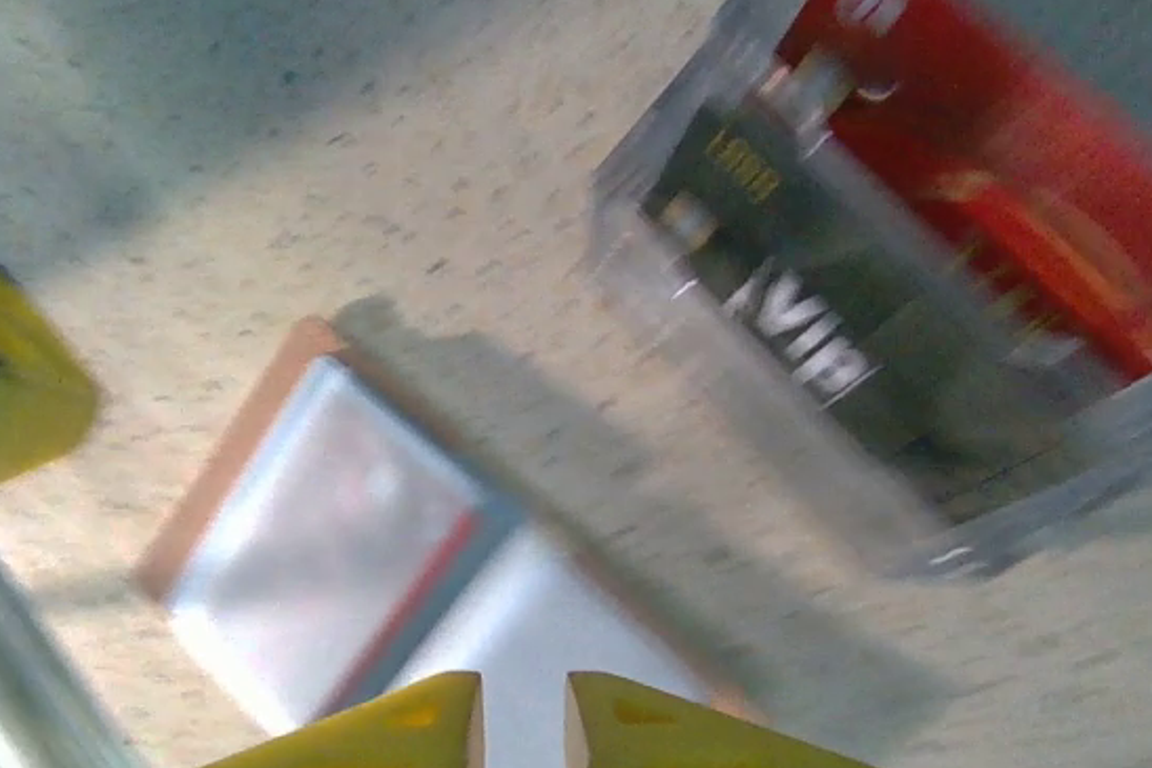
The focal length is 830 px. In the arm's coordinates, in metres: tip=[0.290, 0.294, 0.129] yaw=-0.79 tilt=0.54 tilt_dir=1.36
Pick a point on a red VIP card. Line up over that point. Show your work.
Red VIP card: at (1024, 169)
Going straight down, the gripper lands at: (672, 539)
Error right in the image ≈ 0.065 m
Error up in the image ≈ 0.071 m
Image right, in the arm's axes = (cos(yaw), sin(yaw)) = (cos(-0.79), sin(-0.79)) = (0.704, -0.710)
Image up, in the arm's axes = (-sin(yaw), cos(yaw)) = (0.710, 0.704)
Move = error right × image right + error up × image up = 0.065 × (0.704, -0.710) + 0.071 × (0.710, 0.704) = (0.096, 0.004) m
Goal = tip + move = (0.290, 0.294) + (0.096, 0.004) = (0.386, 0.298) m
Distance to move = √(0.096² + 0.004²) = 0.096 m
Lined up before moving (within 0.02 m)? 0.096 ≥ 0.02, so no
